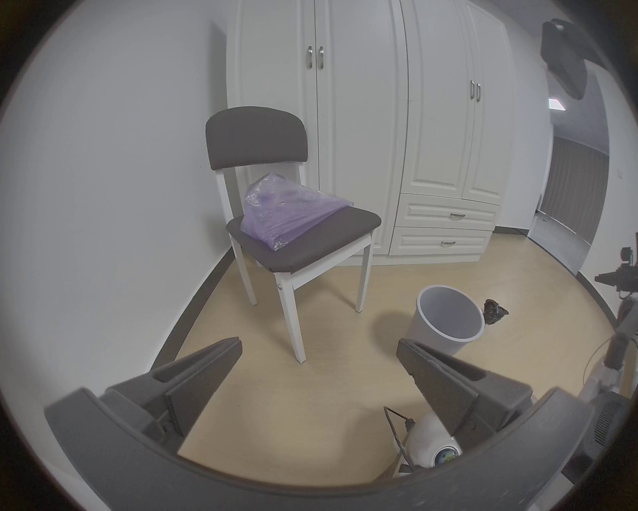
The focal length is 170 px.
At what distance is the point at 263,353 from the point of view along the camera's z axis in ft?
1.896

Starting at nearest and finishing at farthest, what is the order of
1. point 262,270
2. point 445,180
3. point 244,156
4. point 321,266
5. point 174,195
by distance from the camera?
point 321,266
point 244,156
point 174,195
point 445,180
point 262,270

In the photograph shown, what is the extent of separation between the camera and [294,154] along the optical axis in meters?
0.605

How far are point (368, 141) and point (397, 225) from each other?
44.8cm

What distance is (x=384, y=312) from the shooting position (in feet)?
2.384

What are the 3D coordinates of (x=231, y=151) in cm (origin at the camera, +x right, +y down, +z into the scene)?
(-27.5, -33.0, 45.4)

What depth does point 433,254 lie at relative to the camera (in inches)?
38.11

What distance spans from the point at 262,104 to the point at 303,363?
3.396 feet

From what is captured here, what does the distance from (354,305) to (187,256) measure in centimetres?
80.9

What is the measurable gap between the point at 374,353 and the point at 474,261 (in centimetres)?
108.7

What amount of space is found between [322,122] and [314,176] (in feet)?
0.785

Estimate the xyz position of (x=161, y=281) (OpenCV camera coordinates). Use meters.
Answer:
(-0.614, 0.097, 0.524)

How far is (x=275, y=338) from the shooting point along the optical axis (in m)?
0.636

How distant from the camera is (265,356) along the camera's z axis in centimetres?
56.7

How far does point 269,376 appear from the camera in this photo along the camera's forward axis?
50.5 centimetres

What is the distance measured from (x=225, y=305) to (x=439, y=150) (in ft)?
4.257

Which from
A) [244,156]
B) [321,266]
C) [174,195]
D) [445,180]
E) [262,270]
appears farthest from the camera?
[262,270]

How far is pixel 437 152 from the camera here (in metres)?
0.650

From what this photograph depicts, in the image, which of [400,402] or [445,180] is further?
[445,180]

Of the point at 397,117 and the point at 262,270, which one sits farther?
the point at 262,270

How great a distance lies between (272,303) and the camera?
2.597 ft

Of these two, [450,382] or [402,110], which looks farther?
[402,110]

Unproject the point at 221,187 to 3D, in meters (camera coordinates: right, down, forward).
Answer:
(-0.319, -0.226, 0.497)
